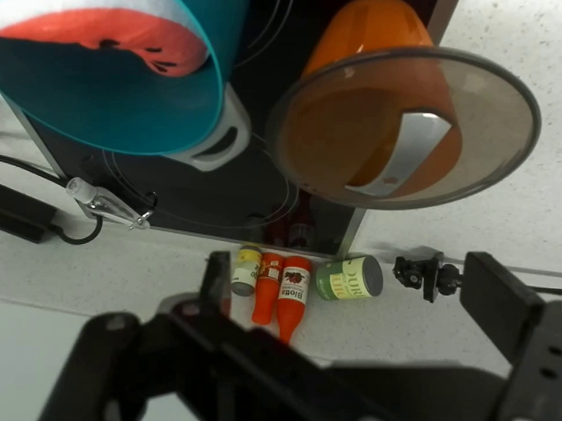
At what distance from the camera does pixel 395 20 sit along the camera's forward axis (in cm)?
18.5

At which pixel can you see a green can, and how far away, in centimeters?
[350, 278], 44.1 centimeters

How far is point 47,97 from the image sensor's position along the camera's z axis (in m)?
0.21

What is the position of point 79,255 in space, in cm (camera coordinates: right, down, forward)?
(-24.7, 5.6, 51.6)

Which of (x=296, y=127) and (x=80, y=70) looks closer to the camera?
(x=296, y=127)

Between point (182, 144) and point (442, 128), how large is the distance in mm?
114

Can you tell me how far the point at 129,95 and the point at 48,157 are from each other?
0.21 meters

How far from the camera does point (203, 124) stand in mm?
196

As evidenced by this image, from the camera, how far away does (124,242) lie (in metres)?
0.52

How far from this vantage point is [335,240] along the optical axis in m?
0.44

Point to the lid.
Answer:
[488,117]

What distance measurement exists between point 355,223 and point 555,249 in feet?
0.60

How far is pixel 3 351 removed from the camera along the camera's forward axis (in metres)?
0.47

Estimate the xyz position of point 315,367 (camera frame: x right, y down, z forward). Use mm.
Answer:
(7, 32, 88)

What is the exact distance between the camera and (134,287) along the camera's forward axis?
0.50m

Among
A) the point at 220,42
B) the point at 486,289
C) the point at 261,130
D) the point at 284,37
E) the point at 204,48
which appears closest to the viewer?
the point at 486,289

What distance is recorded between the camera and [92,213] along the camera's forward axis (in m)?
0.47

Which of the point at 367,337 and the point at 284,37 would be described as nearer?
the point at 284,37

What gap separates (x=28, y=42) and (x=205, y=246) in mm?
339

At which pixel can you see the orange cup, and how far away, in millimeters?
(374, 33), 174 millimeters
